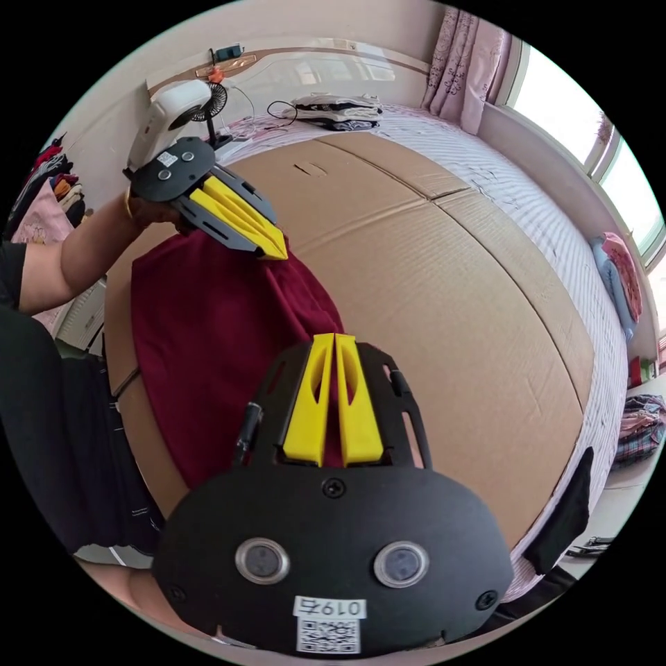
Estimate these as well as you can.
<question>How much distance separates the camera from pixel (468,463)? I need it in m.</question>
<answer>Approximately 0.261 m.</answer>
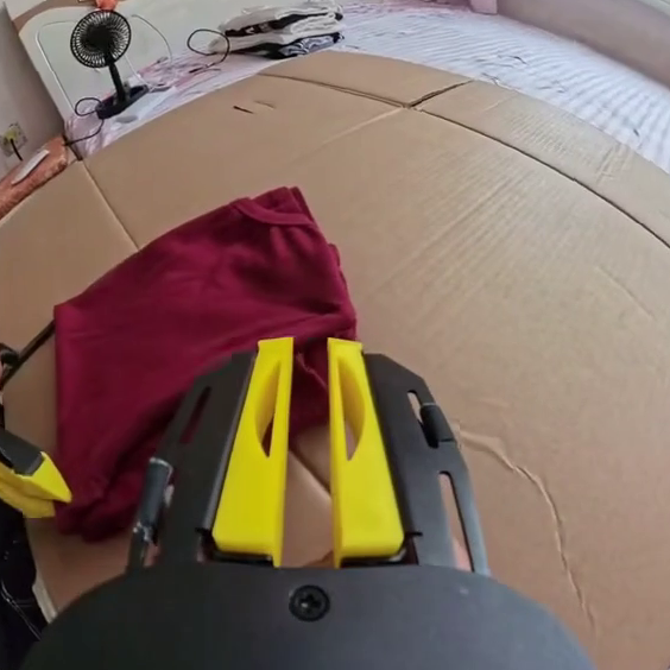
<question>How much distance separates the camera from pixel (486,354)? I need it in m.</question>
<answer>Approximately 0.373 m.</answer>
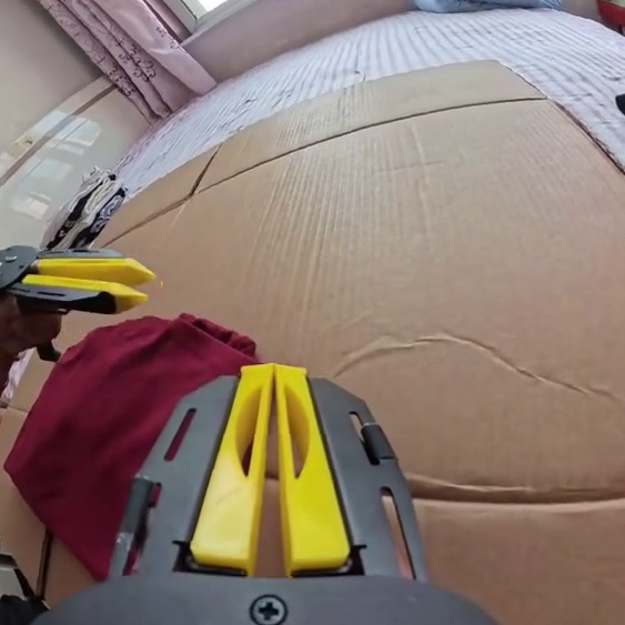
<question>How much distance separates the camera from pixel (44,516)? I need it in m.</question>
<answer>Approximately 0.357 m.</answer>
